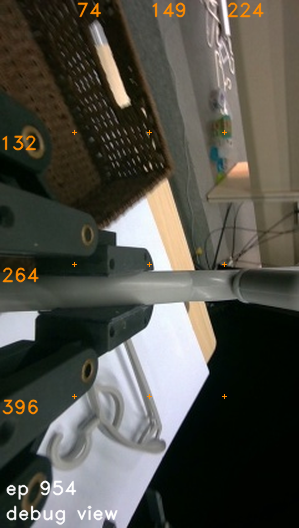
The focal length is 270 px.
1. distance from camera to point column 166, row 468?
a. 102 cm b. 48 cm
a
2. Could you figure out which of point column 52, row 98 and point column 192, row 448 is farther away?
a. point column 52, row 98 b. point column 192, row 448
b
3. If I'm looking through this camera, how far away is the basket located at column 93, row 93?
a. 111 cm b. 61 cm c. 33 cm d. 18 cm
c
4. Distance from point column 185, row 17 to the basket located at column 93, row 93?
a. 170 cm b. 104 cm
a
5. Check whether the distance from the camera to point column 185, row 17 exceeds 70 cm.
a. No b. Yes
b
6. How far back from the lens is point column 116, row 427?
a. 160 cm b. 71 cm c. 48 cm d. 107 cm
c
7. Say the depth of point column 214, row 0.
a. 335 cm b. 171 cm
b
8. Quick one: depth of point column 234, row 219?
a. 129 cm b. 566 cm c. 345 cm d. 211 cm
d
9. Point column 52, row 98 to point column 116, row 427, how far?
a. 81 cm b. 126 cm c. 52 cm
c
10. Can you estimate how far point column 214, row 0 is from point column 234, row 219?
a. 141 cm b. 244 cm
a
